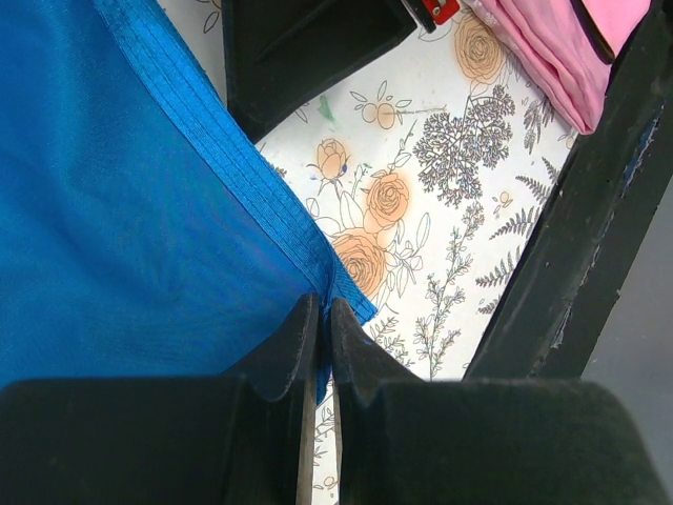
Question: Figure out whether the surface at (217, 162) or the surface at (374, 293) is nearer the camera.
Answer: the surface at (217, 162)

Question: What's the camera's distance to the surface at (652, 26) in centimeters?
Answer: 30.8 cm

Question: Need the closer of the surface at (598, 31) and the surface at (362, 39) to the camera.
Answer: the surface at (362, 39)

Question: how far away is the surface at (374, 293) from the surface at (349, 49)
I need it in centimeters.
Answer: 12.6 cm

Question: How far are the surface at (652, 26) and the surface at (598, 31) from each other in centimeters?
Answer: 7.1 cm

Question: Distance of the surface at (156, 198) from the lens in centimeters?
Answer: 15.8 cm

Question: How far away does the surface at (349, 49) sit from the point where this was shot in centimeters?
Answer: 14.0 cm

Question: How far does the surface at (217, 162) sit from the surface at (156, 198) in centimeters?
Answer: 2.7 cm

